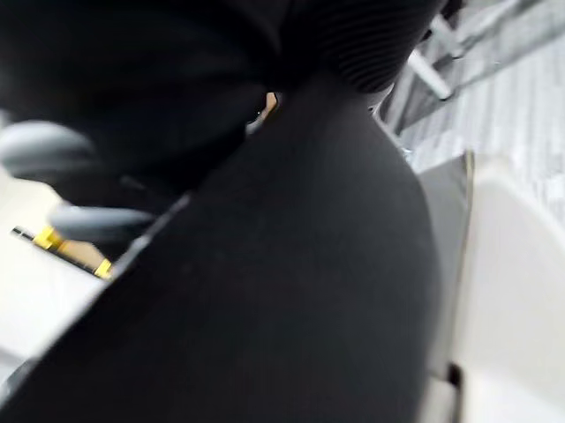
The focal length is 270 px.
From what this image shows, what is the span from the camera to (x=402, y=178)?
0.076 meters

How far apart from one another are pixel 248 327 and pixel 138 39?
0.050m

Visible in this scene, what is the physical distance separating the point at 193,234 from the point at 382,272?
48 mm

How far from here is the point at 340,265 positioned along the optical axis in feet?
0.199

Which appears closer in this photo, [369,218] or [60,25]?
[60,25]

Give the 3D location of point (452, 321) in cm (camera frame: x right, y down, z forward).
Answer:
(4.0, 2.3, 6.0)

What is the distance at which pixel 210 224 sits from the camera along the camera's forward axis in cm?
4.9

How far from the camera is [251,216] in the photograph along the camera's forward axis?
5.3 centimetres

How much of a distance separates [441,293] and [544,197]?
0.916 meters

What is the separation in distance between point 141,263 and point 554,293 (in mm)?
183

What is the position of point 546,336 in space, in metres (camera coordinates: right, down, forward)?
(0.084, 0.036, 0.080)

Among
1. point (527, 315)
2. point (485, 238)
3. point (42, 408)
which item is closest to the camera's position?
point (42, 408)

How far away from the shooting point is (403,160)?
81 millimetres

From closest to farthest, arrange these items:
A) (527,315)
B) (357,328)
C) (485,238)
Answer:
(357,328)
(527,315)
(485,238)

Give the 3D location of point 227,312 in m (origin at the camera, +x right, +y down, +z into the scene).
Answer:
(-0.008, 0.016, 0.047)

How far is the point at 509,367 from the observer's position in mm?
66

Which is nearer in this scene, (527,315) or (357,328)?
(357,328)

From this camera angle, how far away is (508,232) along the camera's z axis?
0.433ft

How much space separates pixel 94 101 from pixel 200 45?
20 mm

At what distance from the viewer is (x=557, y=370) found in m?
0.078

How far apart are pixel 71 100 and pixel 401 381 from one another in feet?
0.283

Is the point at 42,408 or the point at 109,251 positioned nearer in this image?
the point at 42,408

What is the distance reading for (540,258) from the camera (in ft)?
0.452
